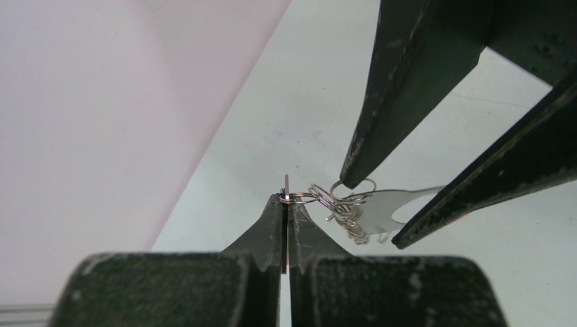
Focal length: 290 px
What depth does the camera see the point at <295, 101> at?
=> roughly 22 inches
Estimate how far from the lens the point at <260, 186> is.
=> roughly 21 inches
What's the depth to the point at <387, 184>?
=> roughly 16 inches
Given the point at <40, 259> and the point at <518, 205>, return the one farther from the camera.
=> the point at <40, 259>
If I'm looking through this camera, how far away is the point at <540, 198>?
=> roughly 11 inches
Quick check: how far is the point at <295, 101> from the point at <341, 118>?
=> roughly 5 inches
